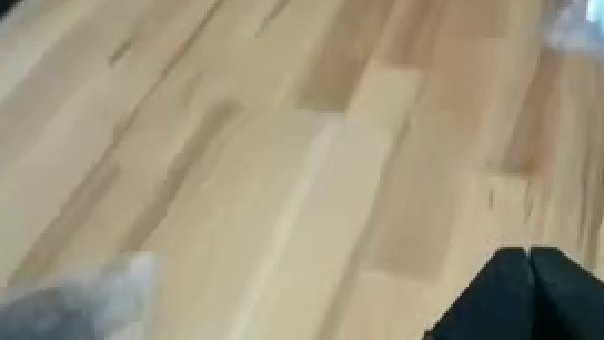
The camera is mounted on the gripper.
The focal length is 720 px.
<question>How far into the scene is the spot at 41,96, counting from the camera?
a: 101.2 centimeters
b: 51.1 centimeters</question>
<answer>b: 51.1 centimeters</answer>
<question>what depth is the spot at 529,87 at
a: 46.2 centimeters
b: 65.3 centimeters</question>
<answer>a: 46.2 centimeters</answer>
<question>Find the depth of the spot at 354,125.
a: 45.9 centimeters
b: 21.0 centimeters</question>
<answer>a: 45.9 centimeters</answer>
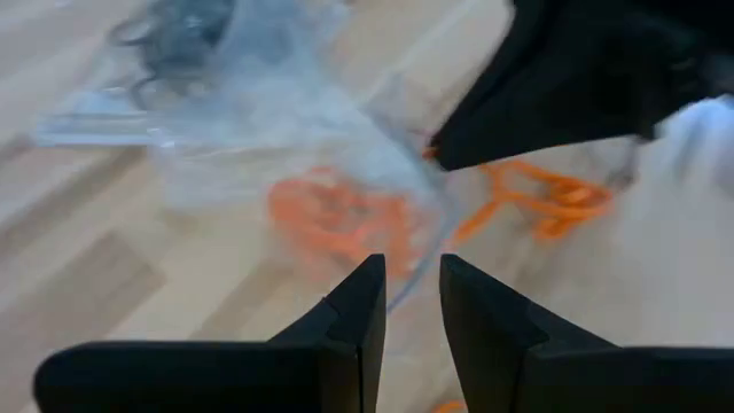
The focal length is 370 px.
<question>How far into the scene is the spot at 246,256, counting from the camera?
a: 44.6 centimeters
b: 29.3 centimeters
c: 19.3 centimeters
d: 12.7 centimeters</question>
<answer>c: 19.3 centimeters</answer>
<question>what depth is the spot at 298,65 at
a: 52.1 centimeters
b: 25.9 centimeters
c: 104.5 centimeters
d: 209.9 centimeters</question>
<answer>b: 25.9 centimeters</answer>
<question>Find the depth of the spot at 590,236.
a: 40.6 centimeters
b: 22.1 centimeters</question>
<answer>b: 22.1 centimeters</answer>
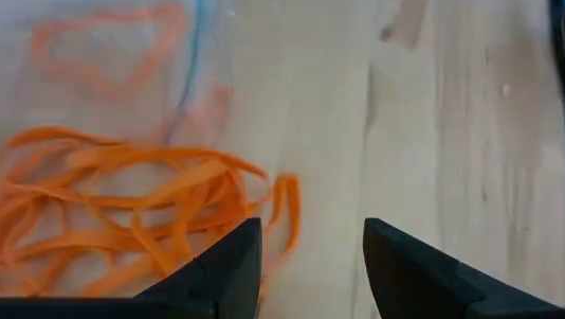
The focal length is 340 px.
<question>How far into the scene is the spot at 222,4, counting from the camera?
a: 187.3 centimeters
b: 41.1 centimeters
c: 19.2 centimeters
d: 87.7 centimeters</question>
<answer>c: 19.2 centimeters</answer>
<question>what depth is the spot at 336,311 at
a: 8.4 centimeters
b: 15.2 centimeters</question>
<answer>b: 15.2 centimeters</answer>
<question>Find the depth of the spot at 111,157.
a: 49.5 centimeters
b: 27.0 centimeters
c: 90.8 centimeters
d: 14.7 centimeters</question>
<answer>d: 14.7 centimeters</answer>
